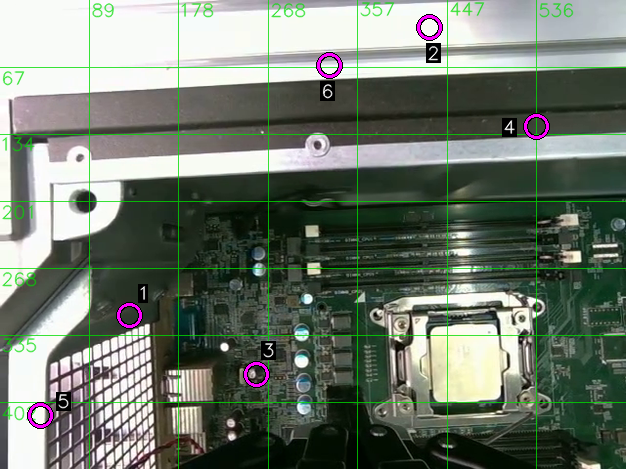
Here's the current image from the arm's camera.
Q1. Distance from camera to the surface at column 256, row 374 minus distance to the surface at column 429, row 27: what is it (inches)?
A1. roughly -1.3 inches

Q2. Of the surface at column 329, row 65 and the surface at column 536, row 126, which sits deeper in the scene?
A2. the surface at column 329, row 65

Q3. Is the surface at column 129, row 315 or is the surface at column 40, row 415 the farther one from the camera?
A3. the surface at column 129, row 315

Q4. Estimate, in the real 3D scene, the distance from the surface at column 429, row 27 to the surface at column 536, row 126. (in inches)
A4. roughly 8.4 inches

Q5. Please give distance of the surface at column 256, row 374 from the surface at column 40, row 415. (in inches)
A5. roughly 5.4 inches

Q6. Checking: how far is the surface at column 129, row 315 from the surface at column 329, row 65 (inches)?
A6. roughly 7.7 inches

